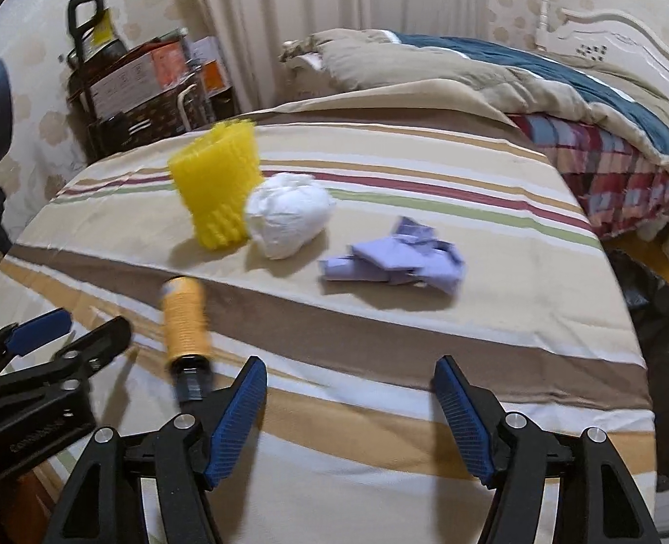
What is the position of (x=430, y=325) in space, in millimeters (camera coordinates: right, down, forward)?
(45, 25, 135)

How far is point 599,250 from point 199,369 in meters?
0.260

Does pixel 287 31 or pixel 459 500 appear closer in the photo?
pixel 459 500

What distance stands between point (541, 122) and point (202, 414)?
586 mm

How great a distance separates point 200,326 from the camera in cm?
13.0

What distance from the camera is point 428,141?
26.5cm

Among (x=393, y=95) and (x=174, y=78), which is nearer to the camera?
(x=393, y=95)

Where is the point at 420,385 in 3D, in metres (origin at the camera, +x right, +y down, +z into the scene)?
(0.036, 0.047, 0.116)

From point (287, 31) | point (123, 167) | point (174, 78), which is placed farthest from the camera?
point (287, 31)

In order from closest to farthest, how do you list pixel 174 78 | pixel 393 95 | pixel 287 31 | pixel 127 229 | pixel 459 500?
1. pixel 459 500
2. pixel 127 229
3. pixel 393 95
4. pixel 174 78
5. pixel 287 31

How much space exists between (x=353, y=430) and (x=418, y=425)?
2.6cm

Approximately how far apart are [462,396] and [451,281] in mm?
65

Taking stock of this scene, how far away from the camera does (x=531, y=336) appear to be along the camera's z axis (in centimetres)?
12.1

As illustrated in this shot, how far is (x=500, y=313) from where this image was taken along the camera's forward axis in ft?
0.436

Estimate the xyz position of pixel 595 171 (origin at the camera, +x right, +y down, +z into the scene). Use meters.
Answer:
(0.595, -0.245, 0.464)

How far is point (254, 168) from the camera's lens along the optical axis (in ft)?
0.607

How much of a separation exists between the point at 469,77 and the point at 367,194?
31.7cm

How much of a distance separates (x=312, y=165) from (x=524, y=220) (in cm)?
17.6

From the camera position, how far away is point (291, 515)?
0.279ft

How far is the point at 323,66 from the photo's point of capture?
612mm

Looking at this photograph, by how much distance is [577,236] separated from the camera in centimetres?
16.3

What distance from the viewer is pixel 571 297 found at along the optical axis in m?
0.132

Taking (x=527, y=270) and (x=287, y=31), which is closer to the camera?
(x=527, y=270)
